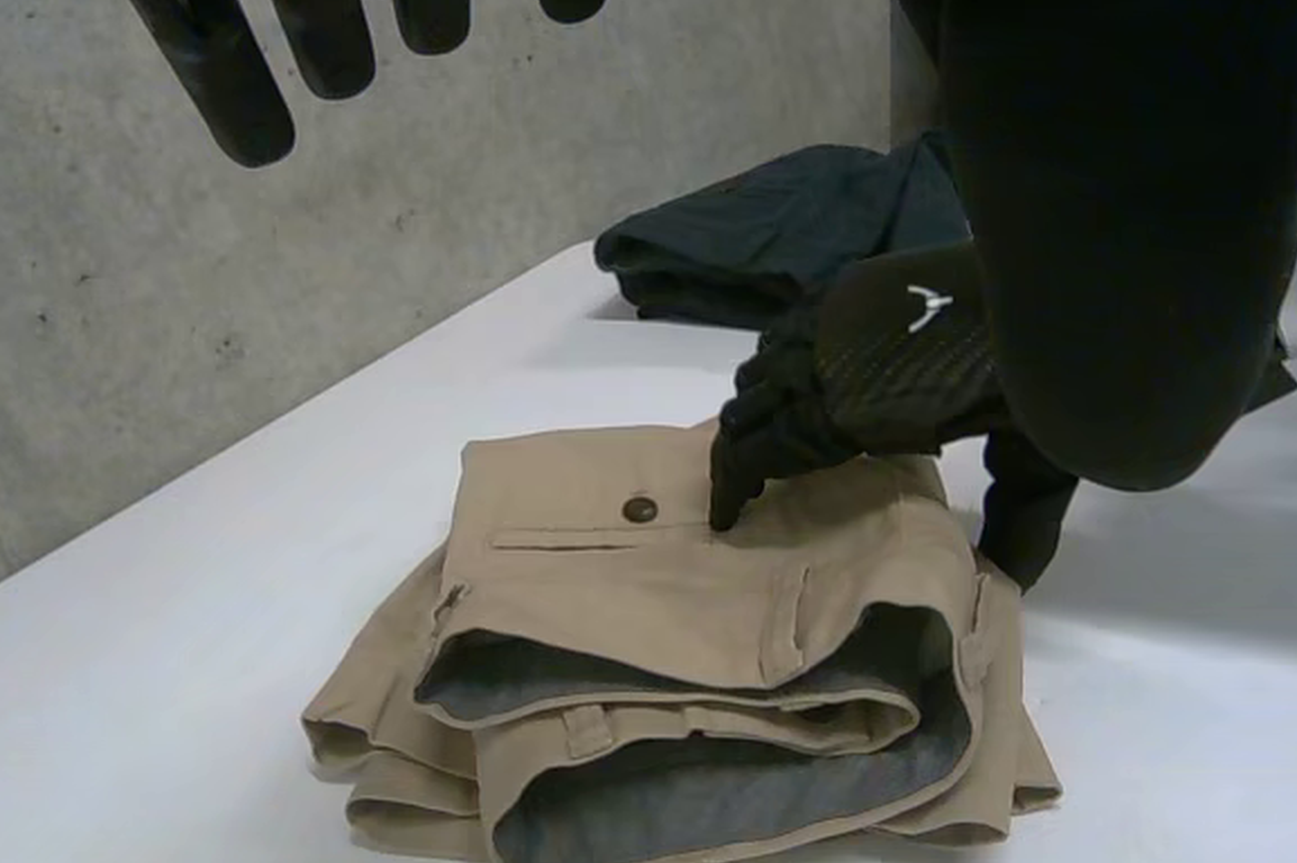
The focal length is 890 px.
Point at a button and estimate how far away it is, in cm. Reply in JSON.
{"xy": [641, 509], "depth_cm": 37.7}
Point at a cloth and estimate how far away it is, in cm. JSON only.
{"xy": [610, 691], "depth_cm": 25.9}
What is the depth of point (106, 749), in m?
0.402
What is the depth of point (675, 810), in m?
0.272
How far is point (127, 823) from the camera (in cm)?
35.6
